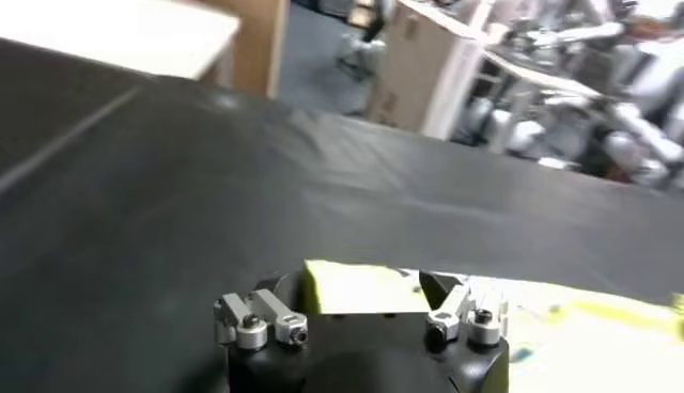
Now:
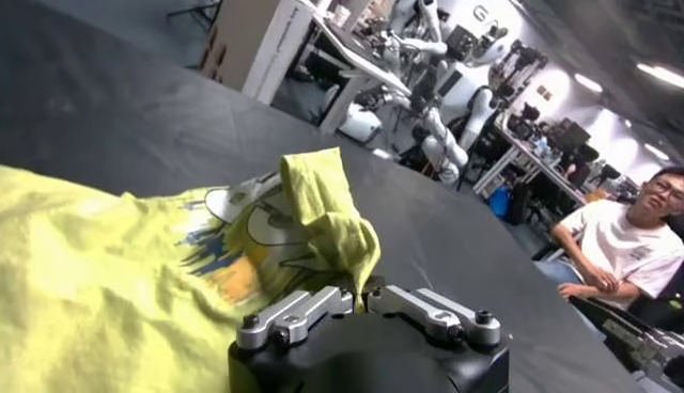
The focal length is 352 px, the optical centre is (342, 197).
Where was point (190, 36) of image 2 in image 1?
[338, 85]
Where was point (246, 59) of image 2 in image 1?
[421, 102]
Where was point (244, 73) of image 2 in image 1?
[419, 115]
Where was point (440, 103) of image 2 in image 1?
[627, 94]
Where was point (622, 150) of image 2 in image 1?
out of view
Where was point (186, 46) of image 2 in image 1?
[339, 95]
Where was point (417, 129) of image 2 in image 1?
[597, 130]
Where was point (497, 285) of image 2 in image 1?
out of view
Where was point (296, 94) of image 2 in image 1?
hidden
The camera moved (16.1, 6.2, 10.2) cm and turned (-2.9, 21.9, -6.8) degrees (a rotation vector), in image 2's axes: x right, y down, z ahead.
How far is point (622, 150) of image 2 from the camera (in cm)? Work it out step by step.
Match in image 1: out of view, so can't triangulate
Depth by eye ≈ 432.2 cm
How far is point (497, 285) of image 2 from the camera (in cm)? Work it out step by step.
Match in image 1: out of view, so can't triangulate
Depth by eye ≈ 56.6 cm
